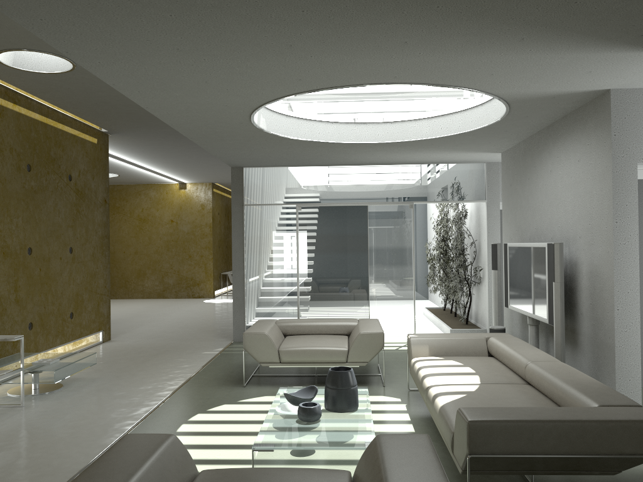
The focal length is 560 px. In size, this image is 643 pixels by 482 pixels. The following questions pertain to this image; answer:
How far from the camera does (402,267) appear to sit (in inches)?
333

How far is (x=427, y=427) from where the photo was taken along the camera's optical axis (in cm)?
448

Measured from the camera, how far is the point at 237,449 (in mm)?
4050

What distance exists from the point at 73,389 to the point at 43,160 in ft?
9.71

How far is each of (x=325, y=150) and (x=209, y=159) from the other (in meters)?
5.05

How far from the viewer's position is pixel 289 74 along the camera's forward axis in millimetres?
3996

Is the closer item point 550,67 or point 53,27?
point 53,27

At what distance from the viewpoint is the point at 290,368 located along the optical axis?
6700 mm

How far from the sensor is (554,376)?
3.70 m

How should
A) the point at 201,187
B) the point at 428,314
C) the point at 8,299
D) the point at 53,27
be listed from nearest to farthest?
the point at 53,27, the point at 8,299, the point at 428,314, the point at 201,187

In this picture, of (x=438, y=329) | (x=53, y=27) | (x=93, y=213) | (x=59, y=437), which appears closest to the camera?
(x=53, y=27)

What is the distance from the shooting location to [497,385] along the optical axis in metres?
4.10

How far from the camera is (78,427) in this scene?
460 cm

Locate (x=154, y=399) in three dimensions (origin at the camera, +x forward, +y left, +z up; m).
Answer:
(5.40, 1.62, -1.54)

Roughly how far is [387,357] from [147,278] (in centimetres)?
1045

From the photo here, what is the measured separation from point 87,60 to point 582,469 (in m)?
3.81

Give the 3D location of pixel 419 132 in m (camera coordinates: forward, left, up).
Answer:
(6.50, -1.15, 1.26)

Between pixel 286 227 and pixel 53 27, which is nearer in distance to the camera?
pixel 53 27

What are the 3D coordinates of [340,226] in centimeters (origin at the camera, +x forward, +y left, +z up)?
(850, -29, 22)

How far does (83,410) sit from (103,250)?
160 inches

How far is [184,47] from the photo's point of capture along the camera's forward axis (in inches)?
134

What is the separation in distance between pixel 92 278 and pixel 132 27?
5.99 meters

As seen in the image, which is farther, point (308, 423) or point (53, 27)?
point (308, 423)
